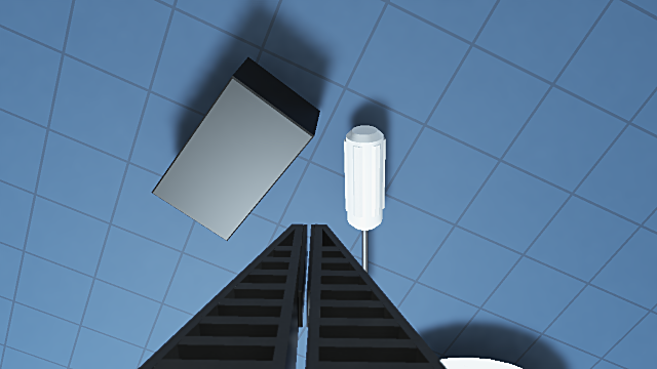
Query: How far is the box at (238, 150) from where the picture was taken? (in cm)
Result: Its depth is about 23.2 cm.
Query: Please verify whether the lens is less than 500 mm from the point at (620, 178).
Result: yes
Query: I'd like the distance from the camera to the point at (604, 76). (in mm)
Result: Roughly 241 mm.
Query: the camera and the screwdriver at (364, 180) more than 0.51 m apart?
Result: no
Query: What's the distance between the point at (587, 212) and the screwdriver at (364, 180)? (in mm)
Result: Best guess: 126 mm.
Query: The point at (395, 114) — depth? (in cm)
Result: It's about 25.6 cm away.
